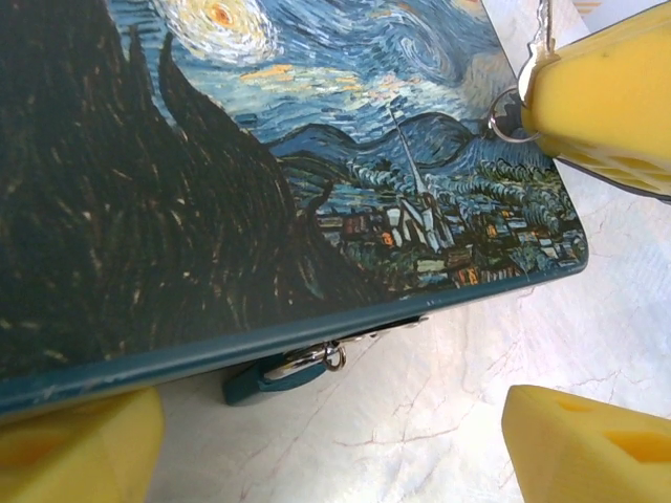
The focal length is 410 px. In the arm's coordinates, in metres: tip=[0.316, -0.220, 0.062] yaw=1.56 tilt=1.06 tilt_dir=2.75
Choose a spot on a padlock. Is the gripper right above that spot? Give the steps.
Padlock: pixel (260, 378)
Spot straight below the gripper: (253, 425)
Offset right in the image ≈ -0.002 m
Offset up in the image ≈ 0.012 m
Image right, in the arm's axes = (cos(yaw), sin(yaw)) = (cos(1.56), sin(1.56)) = (0.011, 1.000)
Image up, in the arm's axes = (-sin(yaw), cos(yaw)) = (-1.000, 0.011)
Move = offset right · image right + offset up · image up = -0.002 · (0.011, 1.000) + 0.012 · (-1.000, 0.011) = (-0.012, -0.002) m
New position = tip + move = (0.316, -0.220) + (-0.012, -0.002) = (0.304, -0.222) m
Distance to move = √((-0.012)² + (-0.002)²) = 0.012 m
Lined up (within 0.02 m)? 0.012 < 0.02, so yes
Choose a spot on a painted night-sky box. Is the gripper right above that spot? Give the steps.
Painted night-sky box: pixel (262, 157)
Spot straight below the gripper: (253, 425)
Offset right in the image ≈ -0.033 m (measured in the arm's xy plane; from this camera angle, the point appears right of the landing spot)
Offset up in the image ≈ 0.036 m
Image right, in the arm's axes = (cos(yaw), sin(yaw)) = (cos(1.56), sin(1.56)) = (0.011, 1.000)
Image up, in the arm's axes = (-sin(yaw), cos(yaw)) = (-1.000, 0.011)
Move = offset right · image right + offset up · image up = -0.033 · (0.011, 1.000) + 0.036 · (-1.000, 0.011) = (-0.036, -0.033) m
New position = tip + move = (0.316, -0.220) + (-0.036, -0.033) = (0.280, -0.253) m
Distance to move = √((-0.036)² + (-0.033)²) = 0.049 m
Lined up (within 0.02 m)? 0.049 ≥ 0.02, so no
